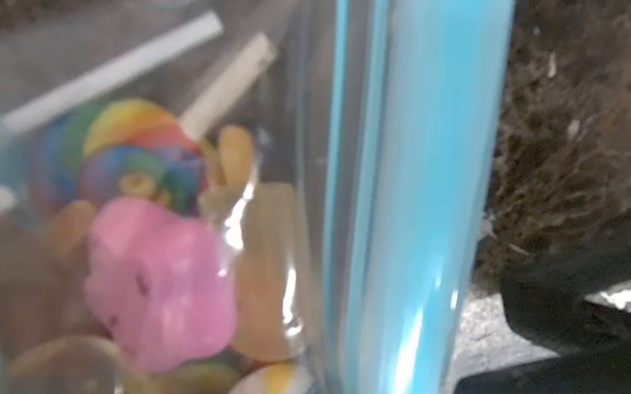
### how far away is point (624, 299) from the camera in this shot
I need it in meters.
approximately 0.117 meters

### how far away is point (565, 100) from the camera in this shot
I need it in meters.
approximately 0.105 meters

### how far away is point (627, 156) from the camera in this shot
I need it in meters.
approximately 0.110 meters

